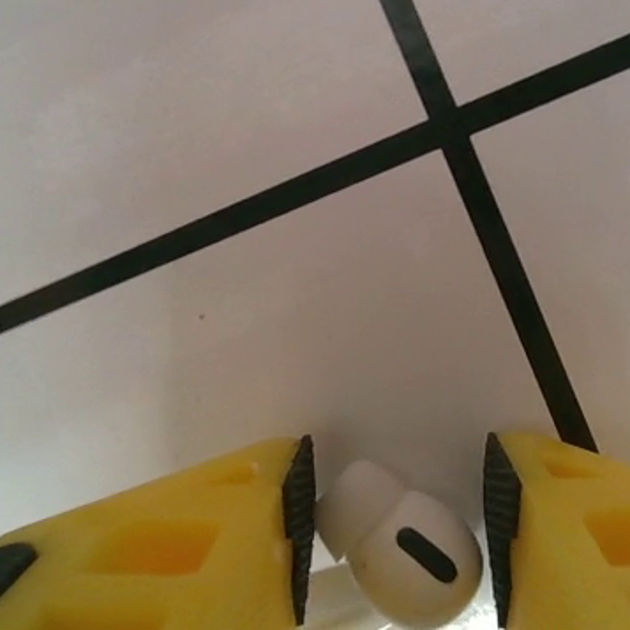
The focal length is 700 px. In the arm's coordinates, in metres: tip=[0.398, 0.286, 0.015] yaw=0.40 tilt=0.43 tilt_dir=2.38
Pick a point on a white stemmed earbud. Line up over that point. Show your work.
White stemmed earbud: pixel (413, 553)
Where the gripper would land: (399, 472)
Error right in the picture ≈ 0.003 m
Error up in the picture ≈ -0.008 m
Picture right, in the arm's axes = (cos(yaw), sin(yaw)) = (cos(0.40), sin(0.40)) = (0.921, 0.389)
Picture up, in the arm's axes = (-sin(yaw), cos(yaw)) = (-0.389, 0.921)
Move = error right × picture right + error up × picture up = 0.003 × (0.921, 0.389) + (-0.008) × (-0.389, 0.921) = (0.006, -0.006) m
Target = tip + move = (0.398, 0.286) + (0.006, -0.006) = (0.404, 0.280) m
Distance to move = √(0.006² + (-0.006)²) = 0.008 m
Lined up before moving (within 0.02 m)? 0.008 < 0.02, so yes
